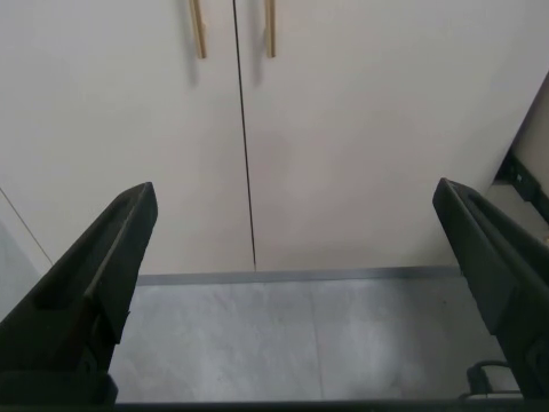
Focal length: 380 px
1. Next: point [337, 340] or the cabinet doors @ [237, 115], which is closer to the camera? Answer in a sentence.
The cabinet doors @ [237, 115] are closer to the camera.
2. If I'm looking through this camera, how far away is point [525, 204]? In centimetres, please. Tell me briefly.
Looks like 64.6 cm.
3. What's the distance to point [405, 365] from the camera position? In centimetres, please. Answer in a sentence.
It's about 75.9 cm away.
